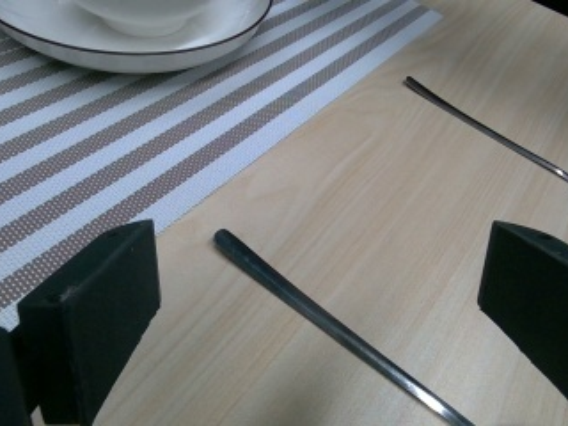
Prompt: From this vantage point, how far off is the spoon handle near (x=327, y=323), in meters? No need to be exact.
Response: 0.16 meters

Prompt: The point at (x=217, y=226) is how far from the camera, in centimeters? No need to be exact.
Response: 18 centimeters

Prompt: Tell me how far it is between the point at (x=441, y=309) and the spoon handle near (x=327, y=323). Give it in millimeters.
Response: 56 millimeters

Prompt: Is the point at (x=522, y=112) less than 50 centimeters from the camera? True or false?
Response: True

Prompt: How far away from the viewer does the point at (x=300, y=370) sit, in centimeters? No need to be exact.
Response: 15 centimeters

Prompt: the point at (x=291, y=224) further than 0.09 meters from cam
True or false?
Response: True

